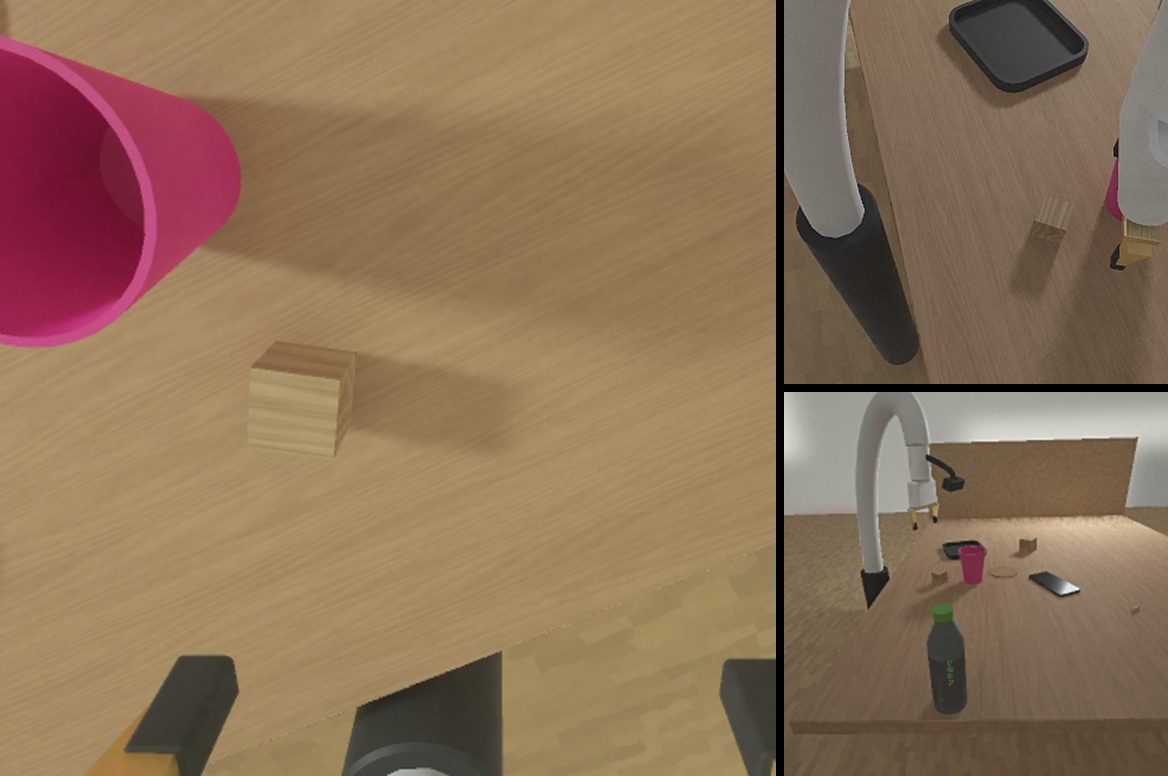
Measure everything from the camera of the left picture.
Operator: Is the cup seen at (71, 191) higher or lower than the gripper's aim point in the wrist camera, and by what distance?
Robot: 6.0 cm up
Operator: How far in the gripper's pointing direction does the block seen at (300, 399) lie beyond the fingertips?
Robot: 16.3 cm
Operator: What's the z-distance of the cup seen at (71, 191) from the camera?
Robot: 26.4 cm
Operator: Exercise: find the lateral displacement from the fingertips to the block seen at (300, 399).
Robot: 7.7 cm left
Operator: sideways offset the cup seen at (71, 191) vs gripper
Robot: 15.8 cm left
